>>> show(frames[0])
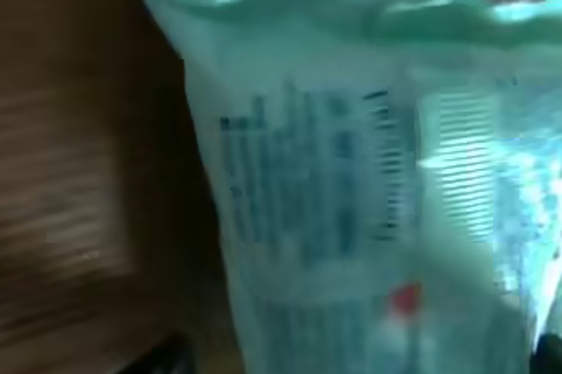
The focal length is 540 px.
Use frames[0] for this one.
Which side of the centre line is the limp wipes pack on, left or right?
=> right
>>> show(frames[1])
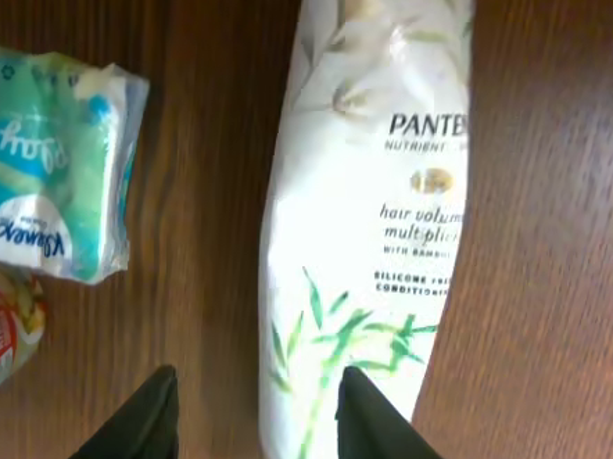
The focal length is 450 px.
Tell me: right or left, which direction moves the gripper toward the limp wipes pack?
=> left
